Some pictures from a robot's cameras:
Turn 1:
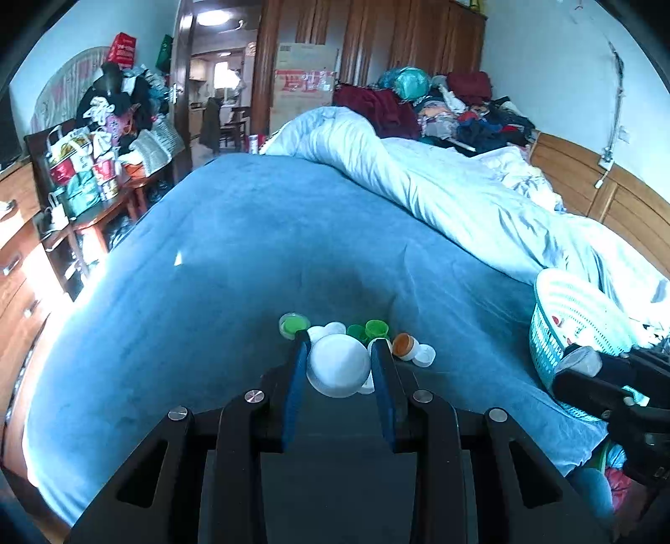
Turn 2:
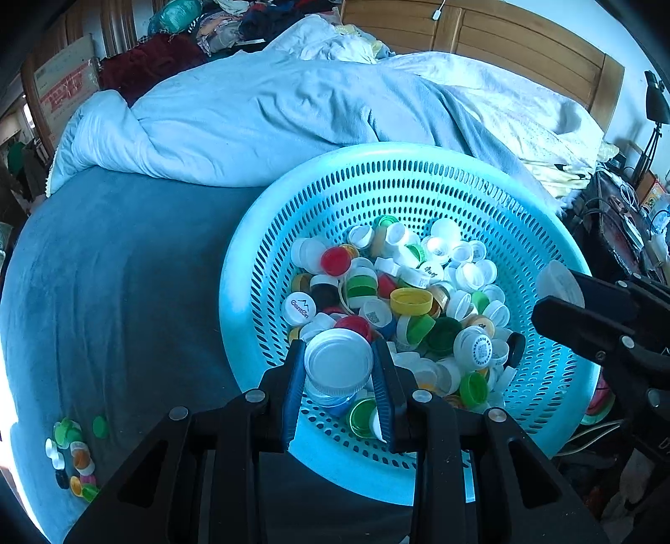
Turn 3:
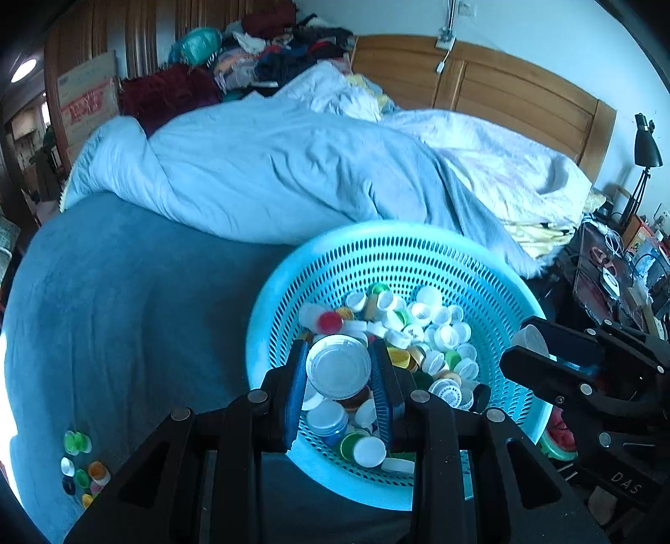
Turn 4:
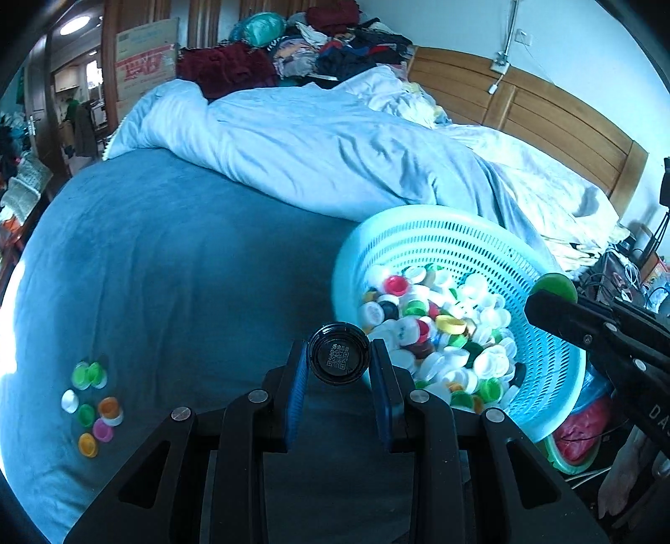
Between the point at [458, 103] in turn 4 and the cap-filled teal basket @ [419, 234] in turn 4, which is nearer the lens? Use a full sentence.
Depth-wise, of the cap-filled teal basket @ [419, 234] in turn 4 and the point at [458, 103] in turn 4, the nearer is the cap-filled teal basket @ [419, 234] in turn 4.
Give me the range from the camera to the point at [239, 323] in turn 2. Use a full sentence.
From the lens, the point at [239, 323] in turn 2 is about 0.166 metres away.
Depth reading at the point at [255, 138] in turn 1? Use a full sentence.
Measured from the camera, the point at [255, 138] in turn 1 is 1.583 metres away.
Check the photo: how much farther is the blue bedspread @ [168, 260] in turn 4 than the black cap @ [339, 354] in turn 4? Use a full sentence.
The range offset of the blue bedspread @ [168, 260] in turn 4 beyond the black cap @ [339, 354] in turn 4 is 0.264 metres.
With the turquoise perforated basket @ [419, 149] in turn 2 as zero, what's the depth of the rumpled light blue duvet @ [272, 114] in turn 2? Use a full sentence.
The rumpled light blue duvet @ [272, 114] in turn 2 sits deeper in the scene than the turquoise perforated basket @ [419, 149] in turn 2, by 0.145 metres.
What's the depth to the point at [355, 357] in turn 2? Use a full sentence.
The point at [355, 357] in turn 2 appears at a camera distance of 0.113 metres.
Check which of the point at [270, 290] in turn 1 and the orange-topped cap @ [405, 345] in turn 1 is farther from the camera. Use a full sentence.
Between the point at [270, 290] in turn 1 and the orange-topped cap @ [405, 345] in turn 1, the greater distance from the camera belongs to the point at [270, 290] in turn 1.
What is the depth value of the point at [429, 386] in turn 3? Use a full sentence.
From where the picture was taken, the point at [429, 386] in turn 3 is about 0.269 metres away.
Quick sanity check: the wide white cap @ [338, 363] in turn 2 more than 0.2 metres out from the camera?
No.
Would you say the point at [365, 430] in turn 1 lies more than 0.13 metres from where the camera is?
Yes.
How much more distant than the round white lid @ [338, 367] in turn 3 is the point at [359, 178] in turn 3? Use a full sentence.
The extra depth of the point at [359, 178] in turn 3 over the round white lid @ [338, 367] in turn 3 is 0.327 metres.
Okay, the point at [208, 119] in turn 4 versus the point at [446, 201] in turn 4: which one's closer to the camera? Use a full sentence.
Between the point at [208, 119] in turn 4 and the point at [446, 201] in turn 4, the one more in the foreground is the point at [446, 201] in turn 4.
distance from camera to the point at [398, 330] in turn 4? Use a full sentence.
From the lens, the point at [398, 330] in turn 4 is about 0.273 metres away.
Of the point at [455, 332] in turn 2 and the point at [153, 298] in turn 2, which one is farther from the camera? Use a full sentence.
Of the point at [153, 298] in turn 2 and the point at [455, 332] in turn 2, the camera is farther from the point at [153, 298] in turn 2.
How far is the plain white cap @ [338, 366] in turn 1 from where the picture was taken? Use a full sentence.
The distance from the camera to the plain white cap @ [338, 366] in turn 1 is 0.113 metres.
